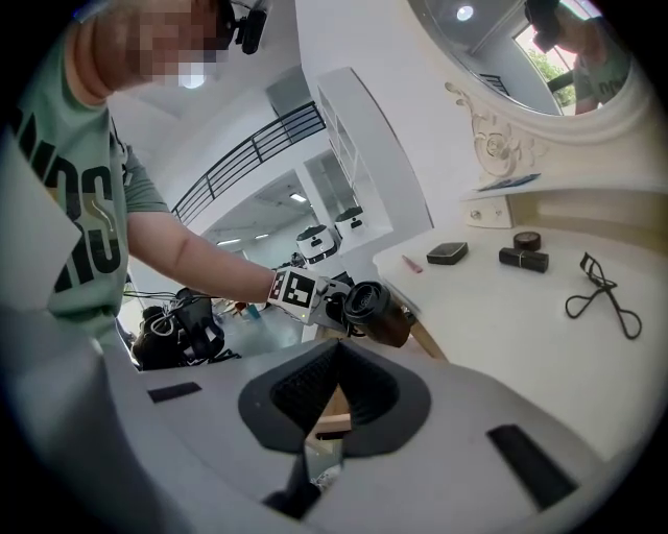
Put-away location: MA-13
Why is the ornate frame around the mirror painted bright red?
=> It isn't red; it's white or cream.
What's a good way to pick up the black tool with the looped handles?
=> Grip it gently by its looped handles.
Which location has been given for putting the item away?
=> MA-13
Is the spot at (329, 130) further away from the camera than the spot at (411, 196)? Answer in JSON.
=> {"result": true}
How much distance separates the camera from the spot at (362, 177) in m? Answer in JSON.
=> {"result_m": 1.4}
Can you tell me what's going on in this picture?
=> A person in a green T-shirt holds a device gripping a dark rounded object beside a white vanity table with a mirror and a few small items on it.
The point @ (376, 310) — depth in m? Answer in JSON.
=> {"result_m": 0.2}
